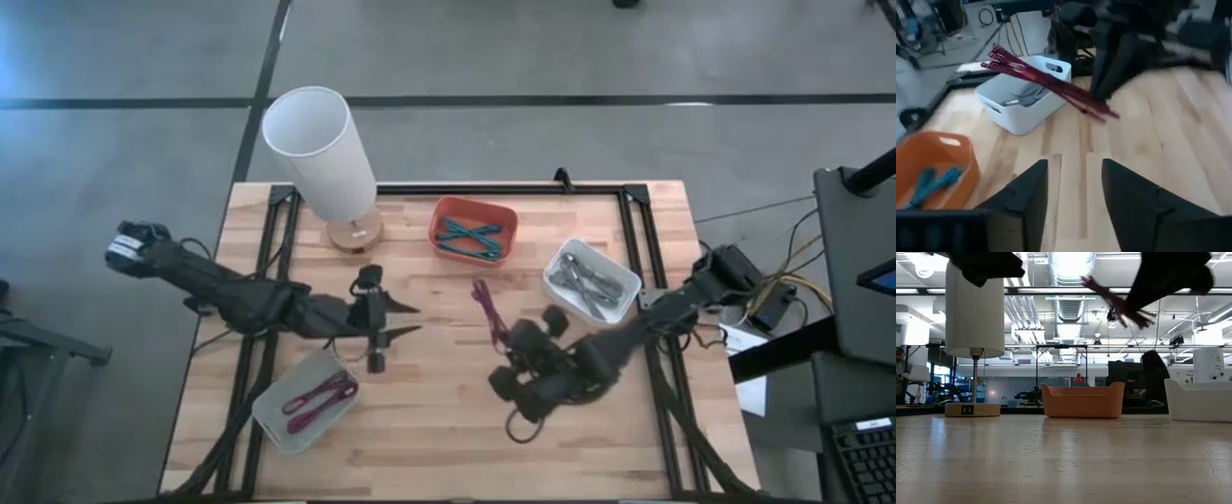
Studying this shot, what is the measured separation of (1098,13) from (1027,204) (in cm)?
25.7

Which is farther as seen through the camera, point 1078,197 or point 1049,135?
point 1049,135

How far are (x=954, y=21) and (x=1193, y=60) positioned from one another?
3898mm

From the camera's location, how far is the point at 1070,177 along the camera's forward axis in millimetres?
380

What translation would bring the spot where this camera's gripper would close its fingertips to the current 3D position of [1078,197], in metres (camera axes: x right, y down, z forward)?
(0.018, 0.090, 0.241)

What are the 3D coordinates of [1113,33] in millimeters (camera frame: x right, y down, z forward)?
(54, -101, 250)

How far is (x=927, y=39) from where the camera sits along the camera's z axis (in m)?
3.406

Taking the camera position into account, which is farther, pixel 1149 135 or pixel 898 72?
pixel 898 72

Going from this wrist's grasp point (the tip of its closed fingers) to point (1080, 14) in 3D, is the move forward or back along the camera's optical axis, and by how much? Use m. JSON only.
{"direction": "forward", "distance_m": 0.162}

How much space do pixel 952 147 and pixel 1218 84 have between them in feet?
1.884

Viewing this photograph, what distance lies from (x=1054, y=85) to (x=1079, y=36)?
12.5 centimetres

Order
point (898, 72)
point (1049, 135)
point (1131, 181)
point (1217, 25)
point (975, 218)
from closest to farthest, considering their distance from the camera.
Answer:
point (975, 218)
point (1131, 181)
point (1217, 25)
point (1049, 135)
point (898, 72)

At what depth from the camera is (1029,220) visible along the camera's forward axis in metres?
0.067

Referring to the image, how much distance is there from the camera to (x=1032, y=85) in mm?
589

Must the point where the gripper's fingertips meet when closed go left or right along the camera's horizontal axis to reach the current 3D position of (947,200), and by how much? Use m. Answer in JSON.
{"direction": "left", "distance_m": 0.174}

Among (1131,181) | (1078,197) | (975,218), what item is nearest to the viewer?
(975,218)

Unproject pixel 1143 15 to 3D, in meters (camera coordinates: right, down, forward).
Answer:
(0.079, -0.110, 0.229)

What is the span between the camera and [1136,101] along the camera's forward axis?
1.677ft

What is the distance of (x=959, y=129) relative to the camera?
521mm

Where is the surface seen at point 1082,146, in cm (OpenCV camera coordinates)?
(3.4, 3.8, 43.1)

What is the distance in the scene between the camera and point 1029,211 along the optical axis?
2.59 inches

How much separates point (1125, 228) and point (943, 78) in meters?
3.082

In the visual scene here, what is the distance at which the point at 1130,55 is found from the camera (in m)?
0.235

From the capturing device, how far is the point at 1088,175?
37.8 centimetres

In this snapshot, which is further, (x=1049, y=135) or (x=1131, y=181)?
(x=1049, y=135)

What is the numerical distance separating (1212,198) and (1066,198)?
0.675ft

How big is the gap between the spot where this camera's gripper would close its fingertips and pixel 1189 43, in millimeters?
164
